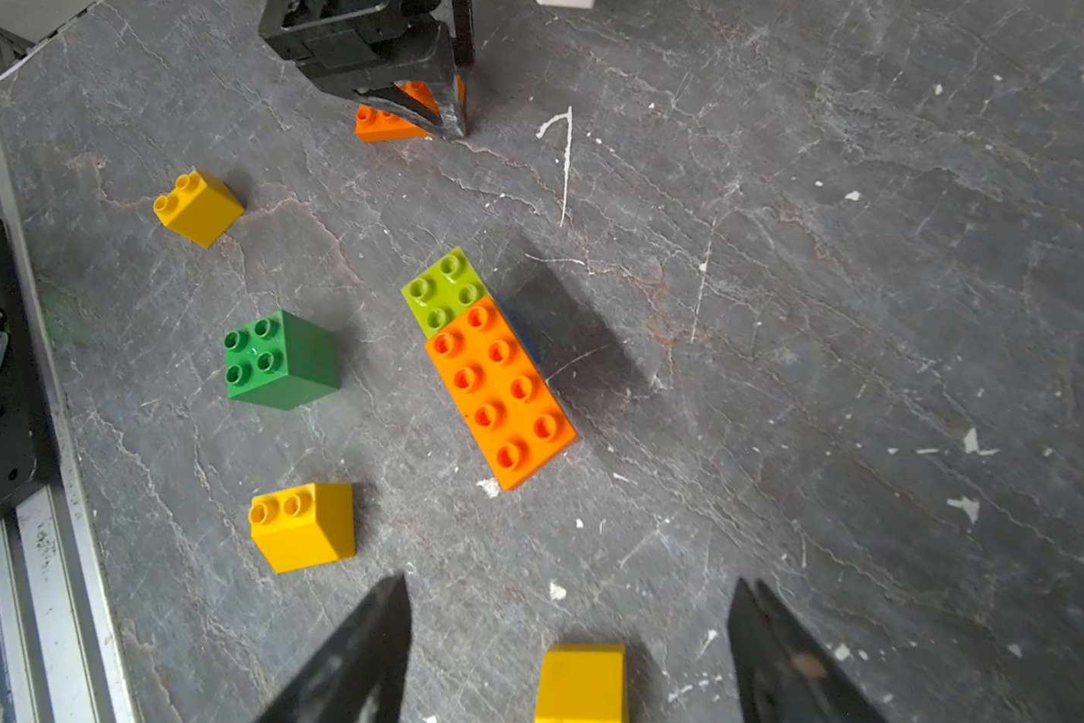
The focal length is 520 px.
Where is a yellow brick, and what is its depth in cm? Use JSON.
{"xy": [580, 700], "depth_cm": 19.0}
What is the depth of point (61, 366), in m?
0.310
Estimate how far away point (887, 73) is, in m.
0.266
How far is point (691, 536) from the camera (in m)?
0.222
